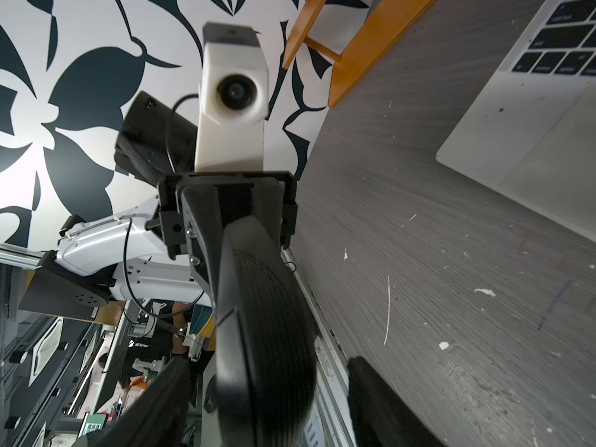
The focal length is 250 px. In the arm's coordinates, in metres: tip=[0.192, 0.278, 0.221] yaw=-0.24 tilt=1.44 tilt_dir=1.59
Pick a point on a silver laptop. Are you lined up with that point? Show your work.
Silver laptop: at (547, 137)
Going straight down, the gripper lands at: (565, 431)
Gap right in the image ≈ 0.114 m (measured in the arm's xy plane; from this camera angle, the point appears left of the landing spot)
Gap up in the image ≈ 0.163 m
Image right, in the arm's axes = (cos(yaw), sin(yaw)) = (cos(-0.24), sin(-0.24)) = (0.971, -0.238)
Image up, in the arm's axes = (-sin(yaw), cos(yaw)) = (0.238, 0.971)
Move = gap right × image right + gap up × image up = 0.114 × (0.971, -0.238) + 0.163 × (0.238, 0.971) = (0.149, 0.131) m
Goal = tip + move = (0.192, 0.278) + (0.149, 0.131) = (0.341, 0.409) m
Length of the move = √(0.149² + 0.131²) = 0.198 m
Lined up (within 0.02 m)? 0.198 ≥ 0.02, so no
